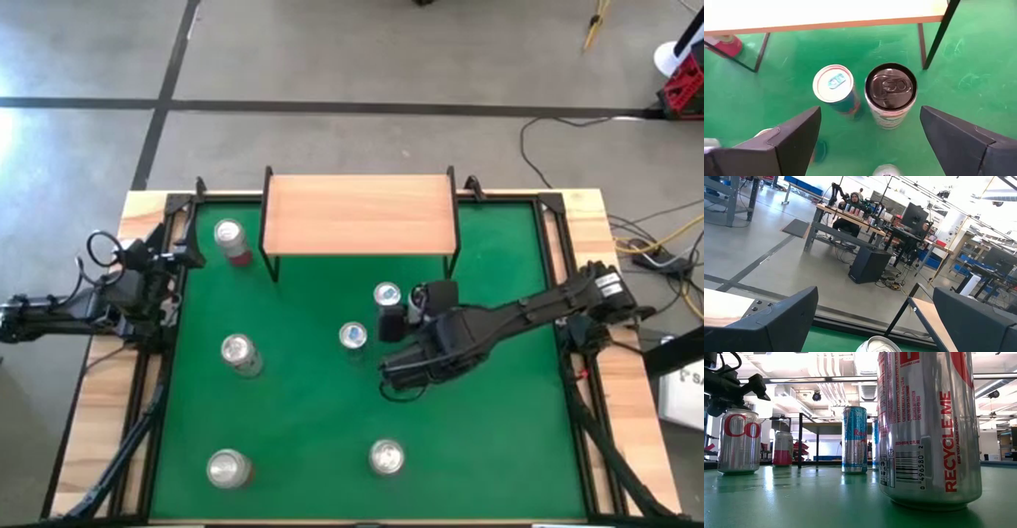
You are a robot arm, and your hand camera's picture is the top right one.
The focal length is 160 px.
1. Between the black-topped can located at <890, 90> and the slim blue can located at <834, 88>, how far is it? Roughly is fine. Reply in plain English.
Approximately 72 millimeters.
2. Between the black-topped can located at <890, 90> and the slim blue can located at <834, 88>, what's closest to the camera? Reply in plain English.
The closer one is the black-topped can.
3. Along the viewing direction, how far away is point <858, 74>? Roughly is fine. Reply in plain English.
356 millimeters, roughly.
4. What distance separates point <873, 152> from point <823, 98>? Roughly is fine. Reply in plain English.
My estimate is 160 millimeters.
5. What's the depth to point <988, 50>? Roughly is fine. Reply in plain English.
Maybe 329 millimeters.
